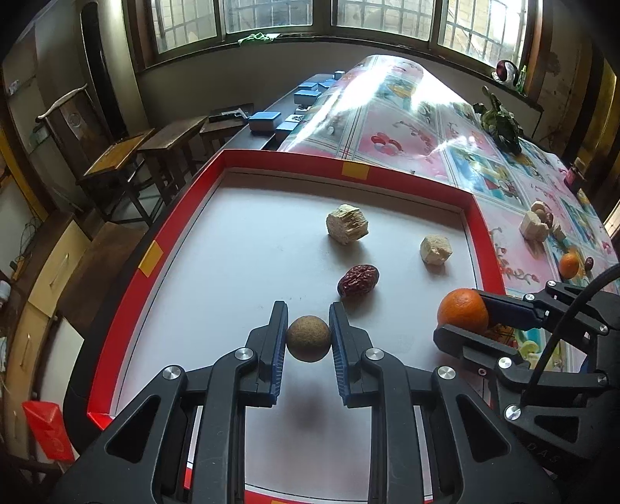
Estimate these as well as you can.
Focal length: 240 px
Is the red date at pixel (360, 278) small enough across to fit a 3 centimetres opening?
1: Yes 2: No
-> 1
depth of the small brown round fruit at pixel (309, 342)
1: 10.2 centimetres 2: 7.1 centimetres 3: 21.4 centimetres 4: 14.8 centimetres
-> 1
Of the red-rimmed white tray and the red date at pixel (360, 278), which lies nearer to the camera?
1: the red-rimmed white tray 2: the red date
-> 2
